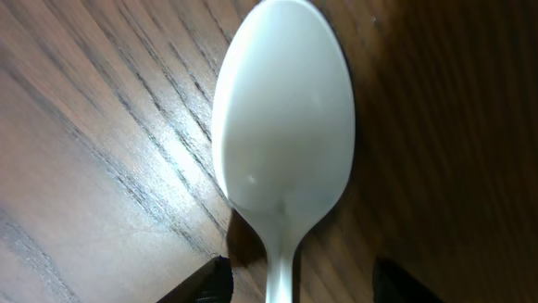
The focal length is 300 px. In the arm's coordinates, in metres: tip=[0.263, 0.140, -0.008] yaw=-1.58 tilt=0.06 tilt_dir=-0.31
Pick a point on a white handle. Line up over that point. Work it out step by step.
White handle: at (279, 295)
Spot straight below the gripper: (295, 265)
Error right in the picture ≈ -0.006 m
Error up in the picture ≈ -0.013 m
Picture right, in the arm's axes = (cos(yaw), sin(yaw)) = (cos(-1.58), sin(-1.58)) = (-0.009, -1.000)
Picture up, in the arm's axes = (-sin(yaw), cos(yaw)) = (1.000, -0.009)
Move = error right × picture right + error up × picture up = -0.006 × (-0.009, -1.000) + (-0.013) × (1.000, -0.009) = (-0.013, 0.006) m
Target = tip + move = (0.263, 0.140) + (-0.013, 0.006) = (0.250, 0.146) m
Distance to move = √((-0.013)² + 0.006²) = 0.014 m
Lined up to begin with (within 0.02 m)? 0.014 < 0.02, so yes
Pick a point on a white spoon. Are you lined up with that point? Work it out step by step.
White spoon: at (282, 114)
Spot straight below the gripper: (295, 265)
Error right in the picture ≈ -0.003 m
Error up in the picture ≈ 0.051 m
Picture right, in the arm's axes = (cos(yaw), sin(yaw)) = (cos(-1.58), sin(-1.58)) = (-0.009, -1.000)
Picture up, in the arm's axes = (-sin(yaw), cos(yaw)) = (1.000, -0.009)
Move = error right × picture right + error up × picture up = -0.003 × (-0.009, -1.000) + 0.051 × (1.000, -0.009) = (0.051, 0.003) m
Target = tip + move = (0.263, 0.140) + (0.051, 0.003) = (0.314, 0.143) m
Distance to move = √(0.051² + 0.003²) = 0.051 m
Lined up (within 0.02 m)? 0.051 ≥ 0.02, so no
